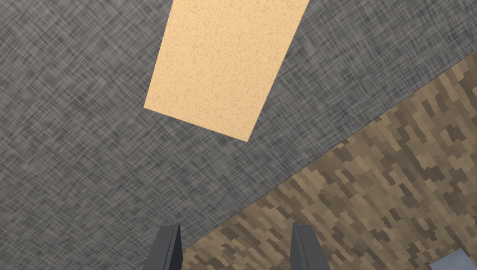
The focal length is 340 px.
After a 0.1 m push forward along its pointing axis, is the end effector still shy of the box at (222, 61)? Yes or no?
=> yes
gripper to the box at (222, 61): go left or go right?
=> left
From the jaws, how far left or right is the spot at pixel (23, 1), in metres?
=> left 0.23 m
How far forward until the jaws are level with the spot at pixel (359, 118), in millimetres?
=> roughly 333 mm
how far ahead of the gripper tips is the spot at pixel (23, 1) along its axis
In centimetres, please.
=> roughly 33 cm
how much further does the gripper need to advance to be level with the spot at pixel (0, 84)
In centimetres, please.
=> roughly 33 cm
